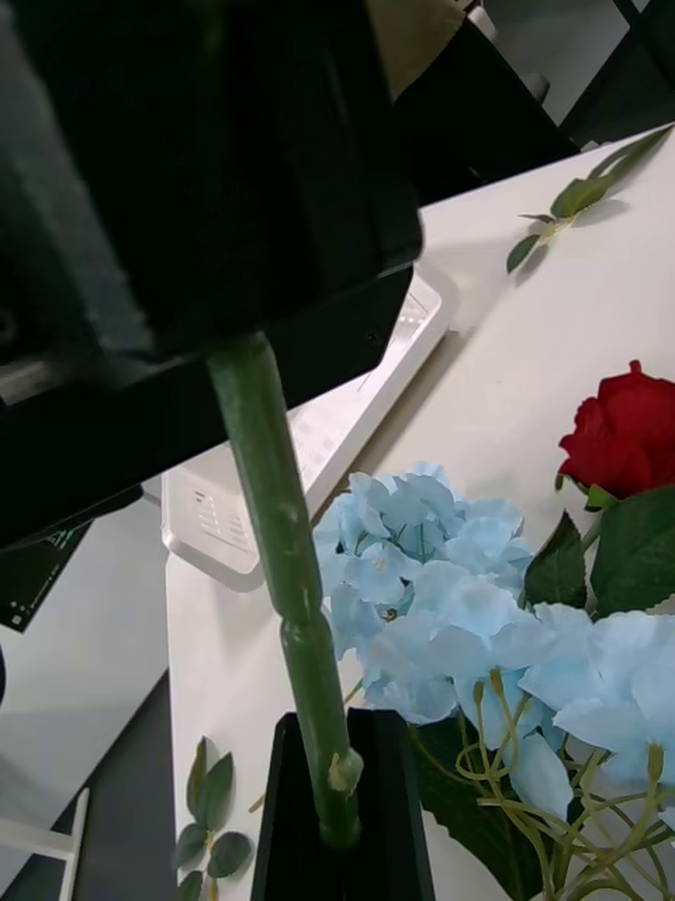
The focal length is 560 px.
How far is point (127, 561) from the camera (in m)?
2.361
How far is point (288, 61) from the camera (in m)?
0.047
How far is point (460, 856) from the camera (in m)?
0.257
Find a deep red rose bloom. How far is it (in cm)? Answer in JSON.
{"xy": [629, 432], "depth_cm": 23.6}
